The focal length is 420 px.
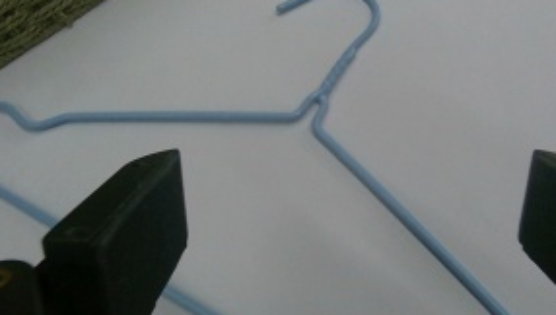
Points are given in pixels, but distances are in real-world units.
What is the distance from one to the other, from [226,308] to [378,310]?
0.207 ft

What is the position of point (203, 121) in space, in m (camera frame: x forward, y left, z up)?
(0.226, 0.039, 0.019)

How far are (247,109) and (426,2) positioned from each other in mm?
126

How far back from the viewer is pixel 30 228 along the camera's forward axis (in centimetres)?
20.9

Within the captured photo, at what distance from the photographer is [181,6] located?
268 millimetres

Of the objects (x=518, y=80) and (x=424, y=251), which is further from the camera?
(x=518, y=80)

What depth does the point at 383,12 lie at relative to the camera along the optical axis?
0.809 ft

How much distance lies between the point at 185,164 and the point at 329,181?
0.072 metres

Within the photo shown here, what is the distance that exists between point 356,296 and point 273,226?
1.89 inches

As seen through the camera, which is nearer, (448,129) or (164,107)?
(448,129)

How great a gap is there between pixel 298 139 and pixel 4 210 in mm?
147

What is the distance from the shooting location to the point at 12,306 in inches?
2.49

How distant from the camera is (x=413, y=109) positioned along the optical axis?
21.3cm

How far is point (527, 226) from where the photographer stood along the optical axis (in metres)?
0.094

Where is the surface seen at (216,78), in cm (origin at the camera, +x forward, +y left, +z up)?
(23.8, 3.4, 4.4)

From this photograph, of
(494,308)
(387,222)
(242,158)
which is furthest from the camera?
(242,158)

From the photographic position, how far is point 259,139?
0.216 metres

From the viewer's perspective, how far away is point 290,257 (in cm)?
18.6

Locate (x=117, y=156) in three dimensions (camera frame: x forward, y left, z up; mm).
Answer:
(222, 81, 1)

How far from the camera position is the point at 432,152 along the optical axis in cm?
20.0

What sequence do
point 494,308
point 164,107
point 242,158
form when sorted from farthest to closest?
1. point 164,107
2. point 242,158
3. point 494,308

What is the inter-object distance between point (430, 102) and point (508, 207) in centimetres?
6.5

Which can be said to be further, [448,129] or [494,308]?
[448,129]
